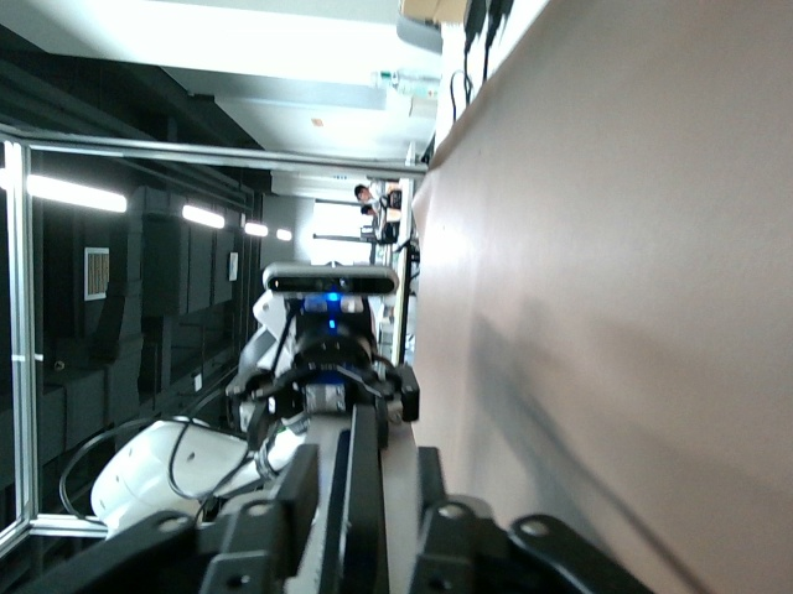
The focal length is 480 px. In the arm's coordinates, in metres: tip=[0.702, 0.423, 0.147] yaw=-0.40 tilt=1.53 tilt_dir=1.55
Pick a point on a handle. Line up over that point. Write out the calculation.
Handle: pixel (366, 470)
Where the gripper would land: (753, 492)
Gap right in the image ≈ -0.008 m
Gap up in the image ≈ 0.008 m
Image right, in the arm's axes = (cos(yaw), sin(yaw)) = (cos(-0.40), sin(-0.40)) = (0.921, -0.389)
Image up, in the arm's axes = (-sin(yaw), cos(yaw)) = (0.389, 0.921)
Move = gap right × image right + gap up × image up = -0.008 × (0.921, -0.389) + 0.008 × (0.389, 0.921) = (-0.004, 0.010) m
Target = tip + move = (0.702, 0.423) + (-0.004, 0.010) = (0.698, 0.433) m
Length of the move = √((-0.004)² + 0.010²) = 0.011 m
Already lined up (within 0.02 m)? 0.011 < 0.02, so yes
